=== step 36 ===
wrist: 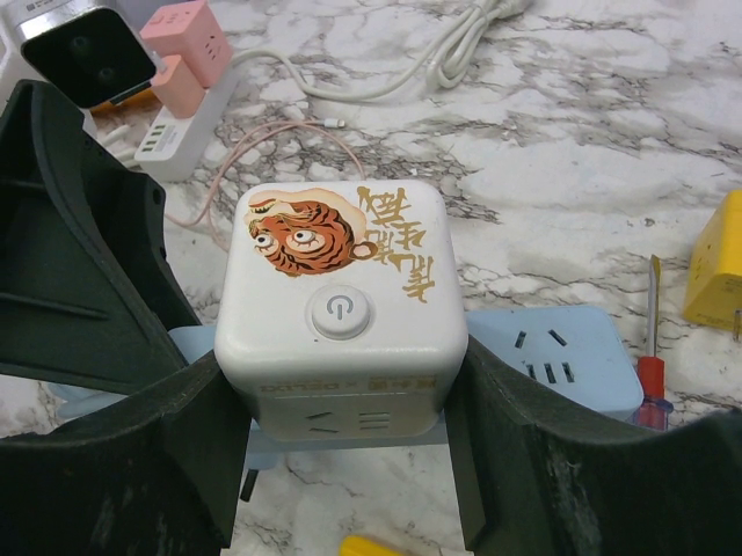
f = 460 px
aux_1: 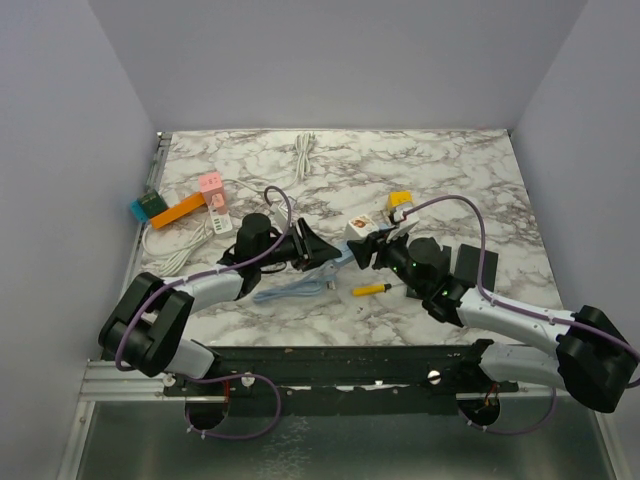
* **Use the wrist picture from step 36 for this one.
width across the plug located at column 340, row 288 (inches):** 2.1
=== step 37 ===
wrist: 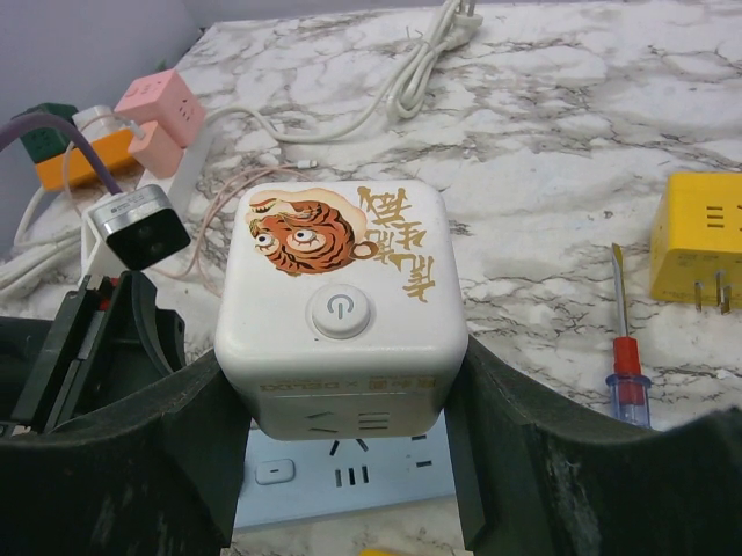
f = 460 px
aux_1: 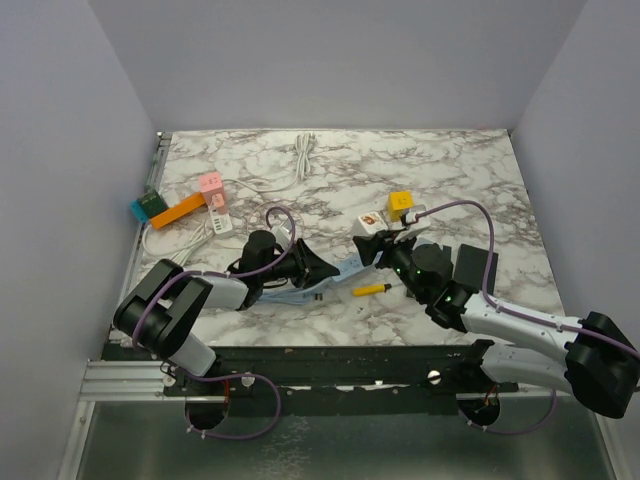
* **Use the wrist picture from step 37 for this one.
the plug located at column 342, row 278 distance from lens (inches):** 4.1
